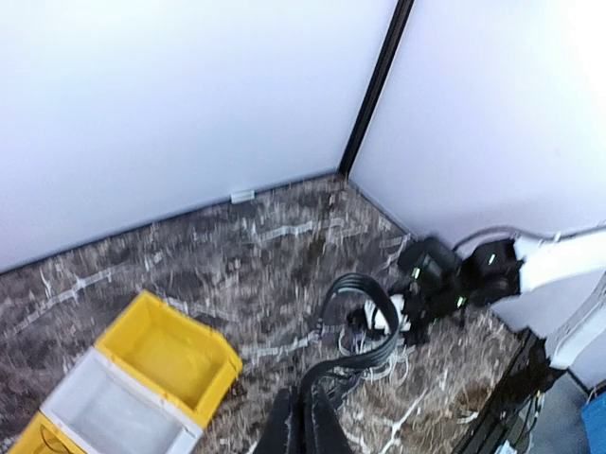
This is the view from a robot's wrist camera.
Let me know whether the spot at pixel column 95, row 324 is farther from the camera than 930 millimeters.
No

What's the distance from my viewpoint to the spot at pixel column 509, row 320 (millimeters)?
It's roughly 719 millimeters from the lens.

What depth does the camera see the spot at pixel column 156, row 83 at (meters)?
Roughly 0.488 meters.

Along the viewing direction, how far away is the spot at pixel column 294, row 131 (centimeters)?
I'd estimate 79.4 centimeters.

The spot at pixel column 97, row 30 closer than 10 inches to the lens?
No

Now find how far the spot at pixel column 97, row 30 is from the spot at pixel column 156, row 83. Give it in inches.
About 5.8 inches.

